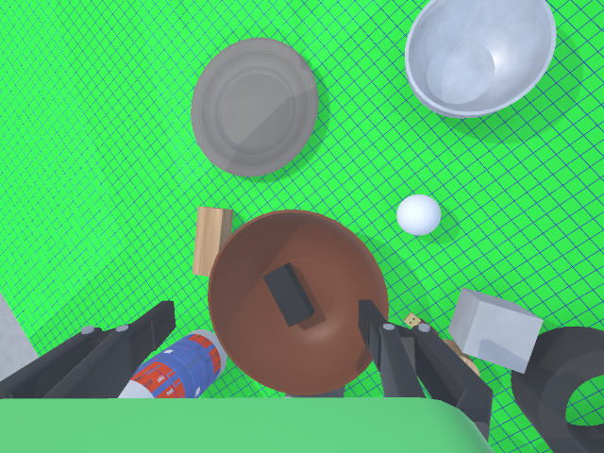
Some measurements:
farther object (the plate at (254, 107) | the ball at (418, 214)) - The plate
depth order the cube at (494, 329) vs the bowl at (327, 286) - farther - The bowl
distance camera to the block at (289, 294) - 30.4cm
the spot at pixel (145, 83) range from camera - 36.5cm
